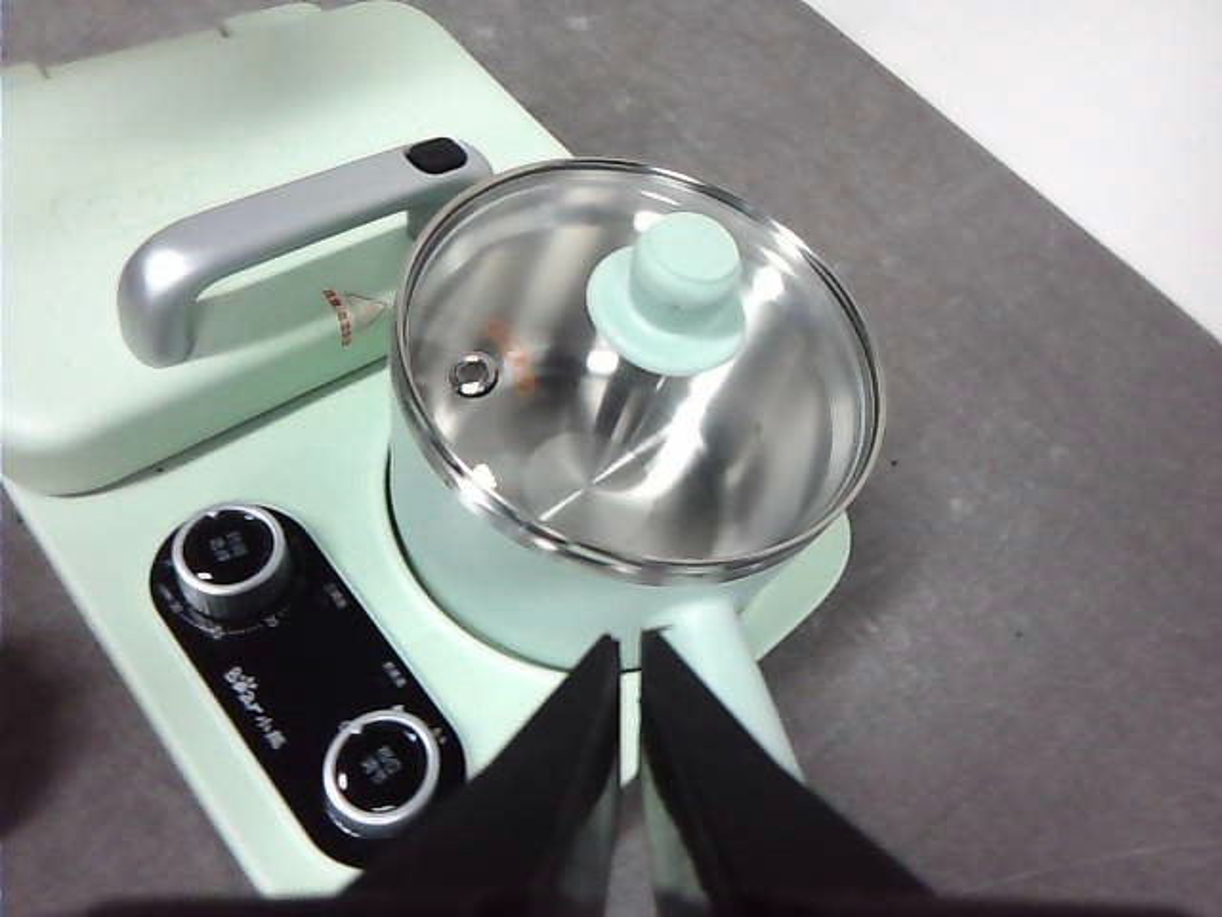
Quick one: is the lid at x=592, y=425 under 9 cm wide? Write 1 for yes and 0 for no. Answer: 0
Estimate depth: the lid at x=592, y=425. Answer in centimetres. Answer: About 33.6 cm
